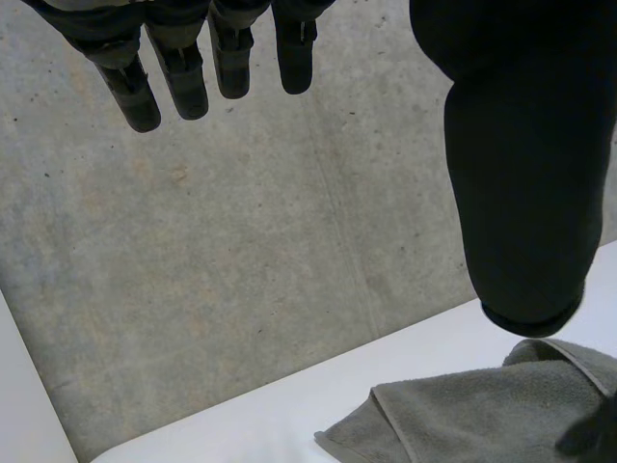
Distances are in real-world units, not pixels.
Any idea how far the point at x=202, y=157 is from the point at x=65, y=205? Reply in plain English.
As the crow flies, the point at x=202, y=157 to the point at x=65, y=205 is 23.5 cm.
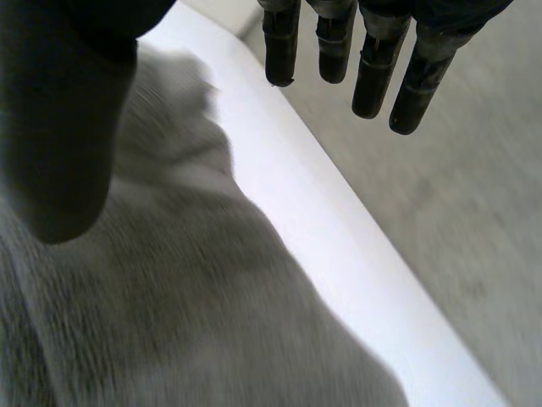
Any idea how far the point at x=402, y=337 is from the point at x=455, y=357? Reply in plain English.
As the crow flies, the point at x=402, y=337 to the point at x=455, y=357 is 14.8 cm.
